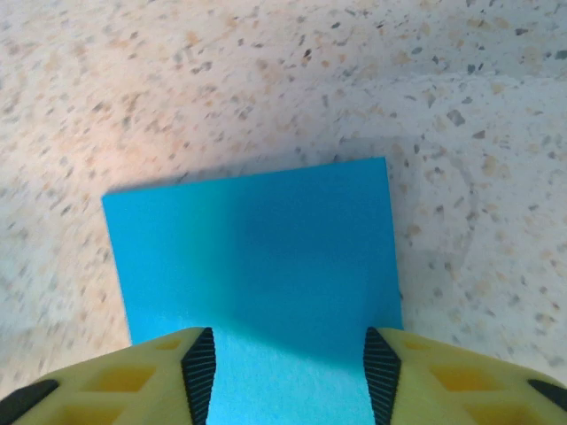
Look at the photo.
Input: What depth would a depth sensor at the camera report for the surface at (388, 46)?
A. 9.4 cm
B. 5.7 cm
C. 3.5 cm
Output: A
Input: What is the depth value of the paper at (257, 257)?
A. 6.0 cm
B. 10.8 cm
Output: B
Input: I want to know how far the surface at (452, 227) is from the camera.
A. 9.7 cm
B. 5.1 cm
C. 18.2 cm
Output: A
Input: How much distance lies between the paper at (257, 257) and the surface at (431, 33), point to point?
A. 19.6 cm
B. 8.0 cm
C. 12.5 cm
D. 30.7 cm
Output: B
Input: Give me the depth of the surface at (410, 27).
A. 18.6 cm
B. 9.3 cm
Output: B
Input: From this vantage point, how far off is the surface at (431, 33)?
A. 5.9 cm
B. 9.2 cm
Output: B
